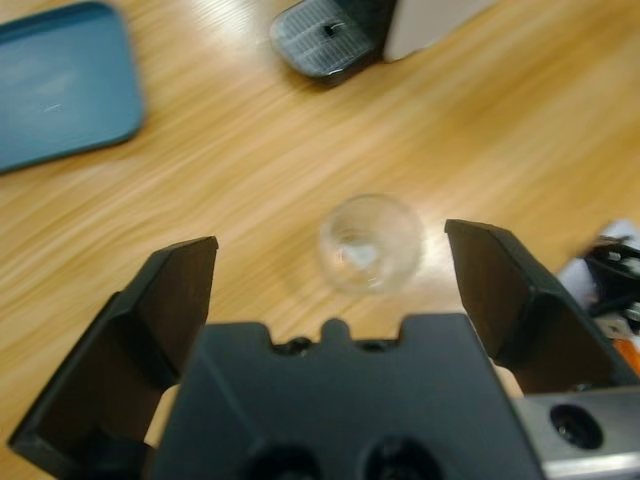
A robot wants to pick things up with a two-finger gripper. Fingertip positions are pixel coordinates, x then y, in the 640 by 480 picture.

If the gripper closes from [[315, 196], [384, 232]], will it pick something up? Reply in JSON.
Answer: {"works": false, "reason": "slips"}

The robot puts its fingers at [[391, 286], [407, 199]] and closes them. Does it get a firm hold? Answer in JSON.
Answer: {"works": true}

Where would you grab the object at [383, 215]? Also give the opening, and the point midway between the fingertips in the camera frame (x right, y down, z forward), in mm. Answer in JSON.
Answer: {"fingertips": [[311, 224], [416, 213]], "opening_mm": 86, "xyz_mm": [30, -32, 238]}

